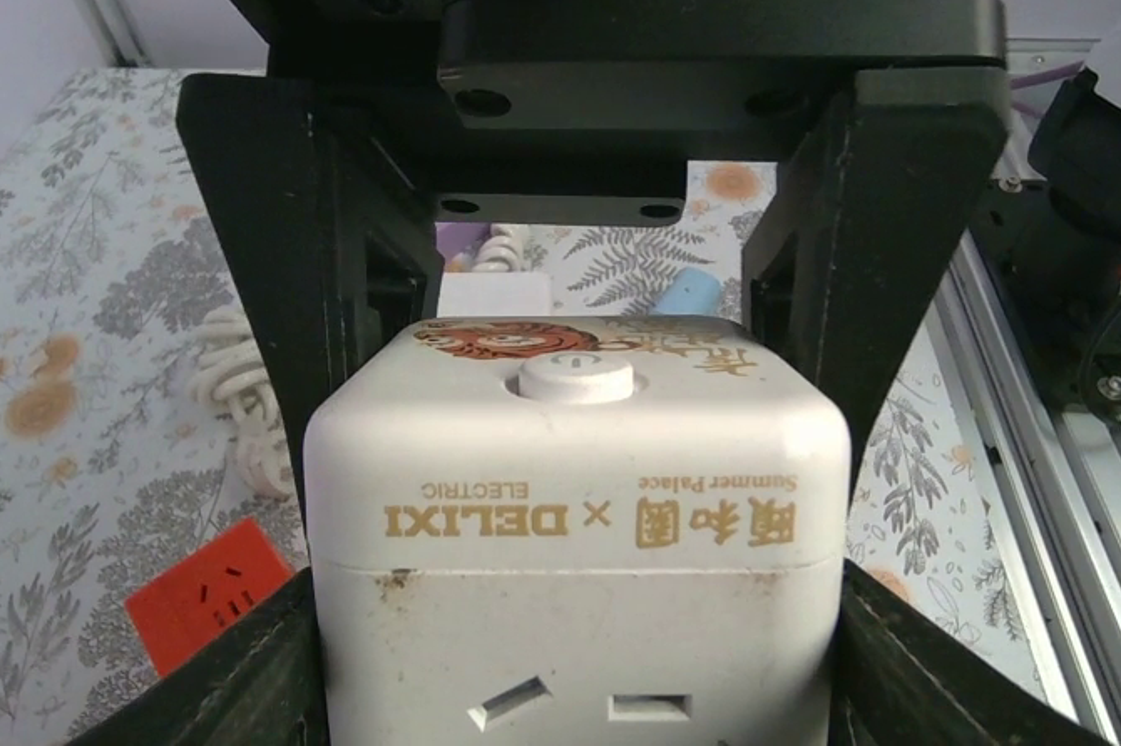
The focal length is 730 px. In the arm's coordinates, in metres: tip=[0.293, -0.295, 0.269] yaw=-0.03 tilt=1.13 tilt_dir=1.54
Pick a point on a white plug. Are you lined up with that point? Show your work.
White plug: at (581, 470)
Spot straight below the gripper: (575, 604)
Gap right in the picture ≈ 0.002 m
Gap up in the picture ≈ 0.000 m
Picture right, in the arm's axes = (cos(yaw), sin(yaw)) = (cos(-0.03), sin(-0.03)) = (1.000, -0.030)
Picture up, in the arm's axes = (-sin(yaw), cos(yaw)) = (0.030, 1.000)
Move = gap right × picture right + gap up × picture up = 0.002 × (1.000, -0.030) + 0.000 × (0.030, 1.000) = (0.002, 0.000) m
Goal = tip + move = (0.293, -0.295) + (0.002, 0.000) = (0.295, -0.295) m
Length of the move = √(0.002² + 0.000²) = 0.002 m
Lined up (within 0.02 m)? 0.002 < 0.02, so yes
